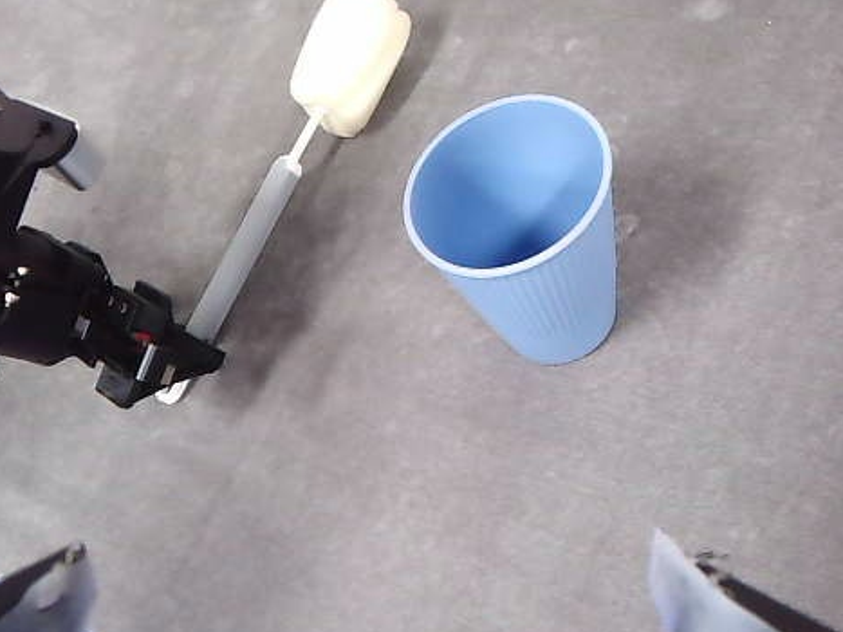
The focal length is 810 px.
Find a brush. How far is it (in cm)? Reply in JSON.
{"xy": [250, 250], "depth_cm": 49.0}
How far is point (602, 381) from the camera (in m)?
0.384
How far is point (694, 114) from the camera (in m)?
0.421
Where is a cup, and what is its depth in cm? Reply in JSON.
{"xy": [520, 232], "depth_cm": 39.3}
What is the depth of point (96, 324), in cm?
39.6
